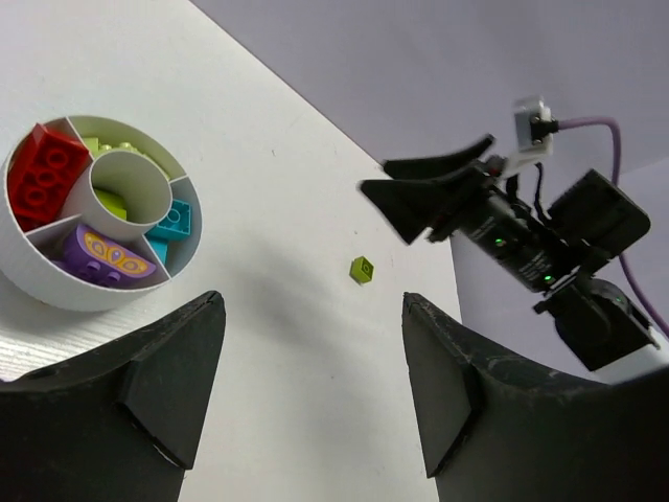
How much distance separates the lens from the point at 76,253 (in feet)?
0.960

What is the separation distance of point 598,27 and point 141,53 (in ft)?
2.193

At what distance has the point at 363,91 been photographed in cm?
74.0

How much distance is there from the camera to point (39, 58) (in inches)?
15.95

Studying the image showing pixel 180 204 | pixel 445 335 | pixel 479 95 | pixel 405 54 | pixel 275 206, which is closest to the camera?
pixel 445 335

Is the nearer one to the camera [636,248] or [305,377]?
[305,377]

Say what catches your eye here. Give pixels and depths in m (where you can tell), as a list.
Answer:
- teal brick (172, 220)
- round white dish (63, 295): 0.305 m

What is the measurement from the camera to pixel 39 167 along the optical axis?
286 mm

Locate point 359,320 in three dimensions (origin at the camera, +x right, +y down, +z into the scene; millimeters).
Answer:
(52, 105, 660)

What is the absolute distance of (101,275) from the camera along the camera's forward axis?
305 millimetres

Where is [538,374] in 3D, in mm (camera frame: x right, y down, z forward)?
(39, 22, 75)

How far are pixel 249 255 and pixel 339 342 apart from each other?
190 millimetres

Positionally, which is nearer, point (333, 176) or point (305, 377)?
point (305, 377)

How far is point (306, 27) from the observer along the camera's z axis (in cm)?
63.9

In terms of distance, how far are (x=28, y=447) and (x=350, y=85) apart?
0.755 metres

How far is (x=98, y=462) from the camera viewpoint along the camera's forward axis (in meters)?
0.070

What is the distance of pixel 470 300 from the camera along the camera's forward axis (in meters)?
1.024

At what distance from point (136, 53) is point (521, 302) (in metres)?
0.889
